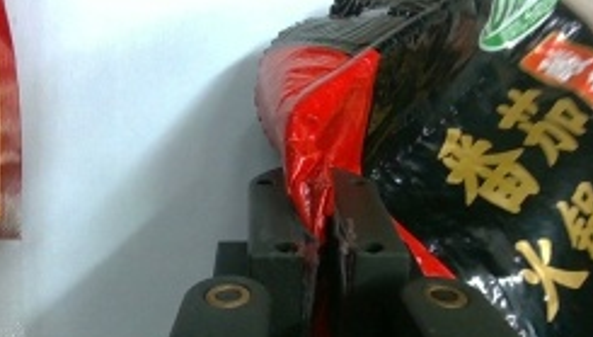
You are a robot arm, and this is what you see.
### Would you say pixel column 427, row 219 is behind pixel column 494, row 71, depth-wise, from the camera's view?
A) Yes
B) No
B)

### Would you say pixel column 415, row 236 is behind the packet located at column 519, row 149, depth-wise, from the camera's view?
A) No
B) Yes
A)

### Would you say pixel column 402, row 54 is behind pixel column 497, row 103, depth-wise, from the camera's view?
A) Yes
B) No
B)

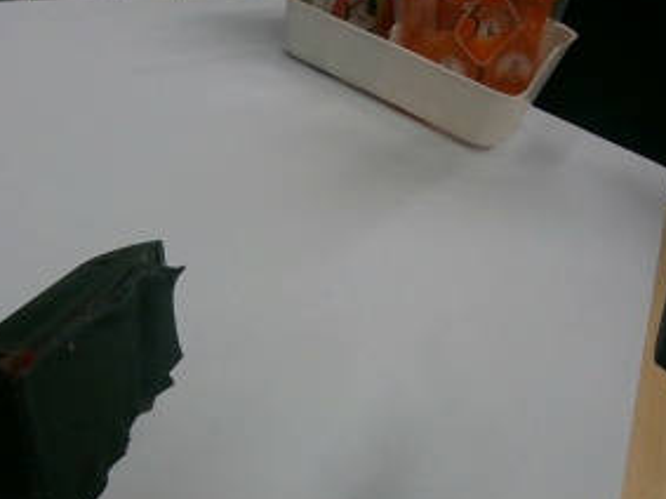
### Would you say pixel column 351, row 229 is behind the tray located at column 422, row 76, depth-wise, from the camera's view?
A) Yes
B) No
B)

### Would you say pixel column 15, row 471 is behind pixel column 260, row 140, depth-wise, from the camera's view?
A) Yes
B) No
B)

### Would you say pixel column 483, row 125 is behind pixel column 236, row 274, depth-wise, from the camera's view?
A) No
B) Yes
B)

